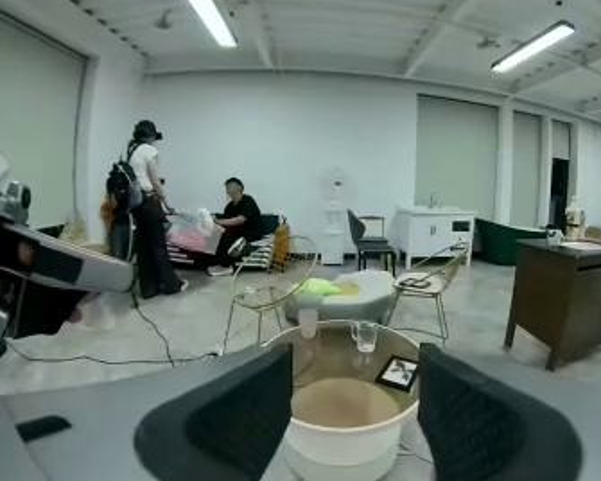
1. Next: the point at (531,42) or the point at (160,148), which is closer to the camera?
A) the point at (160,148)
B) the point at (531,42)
B)
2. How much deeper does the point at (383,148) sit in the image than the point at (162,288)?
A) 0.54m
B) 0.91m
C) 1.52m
B)
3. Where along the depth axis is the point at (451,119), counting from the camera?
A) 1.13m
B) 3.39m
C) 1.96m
B)
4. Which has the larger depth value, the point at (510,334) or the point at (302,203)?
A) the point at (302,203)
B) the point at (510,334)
A)
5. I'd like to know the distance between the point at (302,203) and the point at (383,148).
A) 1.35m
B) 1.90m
A)
